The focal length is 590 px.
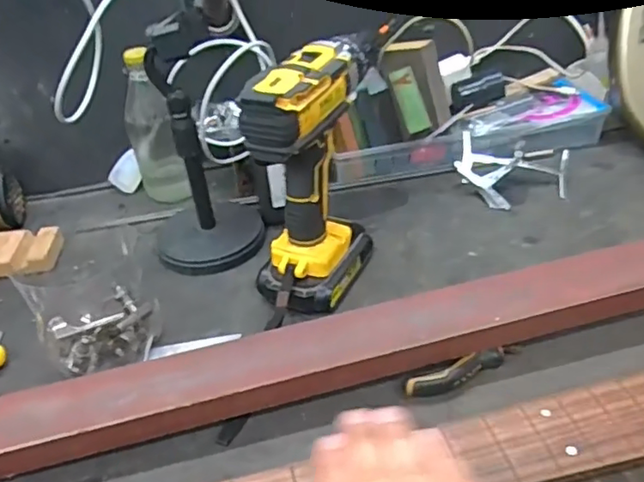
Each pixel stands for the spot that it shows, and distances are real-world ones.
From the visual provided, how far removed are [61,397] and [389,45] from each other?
50.5 centimetres

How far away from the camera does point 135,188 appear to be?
2.348 feet

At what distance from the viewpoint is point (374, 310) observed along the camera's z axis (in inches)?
17.63

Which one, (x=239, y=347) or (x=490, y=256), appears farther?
(x=490, y=256)

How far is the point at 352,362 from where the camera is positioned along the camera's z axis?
1.397ft

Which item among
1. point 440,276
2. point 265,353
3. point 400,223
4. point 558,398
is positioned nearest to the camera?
point 558,398

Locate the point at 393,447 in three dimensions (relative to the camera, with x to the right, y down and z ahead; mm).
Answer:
(42, 122, 348)

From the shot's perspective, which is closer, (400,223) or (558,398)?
(558,398)

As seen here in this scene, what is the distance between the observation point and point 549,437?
36.3 cm

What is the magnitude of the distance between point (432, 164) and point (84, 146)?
411 mm

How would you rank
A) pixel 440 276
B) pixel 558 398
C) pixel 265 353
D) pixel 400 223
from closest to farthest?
pixel 558 398, pixel 265 353, pixel 440 276, pixel 400 223

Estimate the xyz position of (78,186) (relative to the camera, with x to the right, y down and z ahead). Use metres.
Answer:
(-0.299, -0.067, 0.726)

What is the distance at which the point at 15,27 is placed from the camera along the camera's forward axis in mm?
612

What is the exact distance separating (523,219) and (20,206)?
560 mm

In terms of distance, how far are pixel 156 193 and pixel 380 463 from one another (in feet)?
1.558

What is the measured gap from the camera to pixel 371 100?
2.138 ft

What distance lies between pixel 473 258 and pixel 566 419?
0.218m

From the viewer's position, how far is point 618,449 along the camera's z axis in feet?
1.170

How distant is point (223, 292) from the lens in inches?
21.84

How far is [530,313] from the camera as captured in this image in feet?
1.440

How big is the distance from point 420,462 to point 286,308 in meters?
0.198

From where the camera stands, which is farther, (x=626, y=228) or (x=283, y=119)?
(x=626, y=228)

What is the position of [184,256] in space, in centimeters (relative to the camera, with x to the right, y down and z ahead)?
(-13.7, 1.5, 58.5)
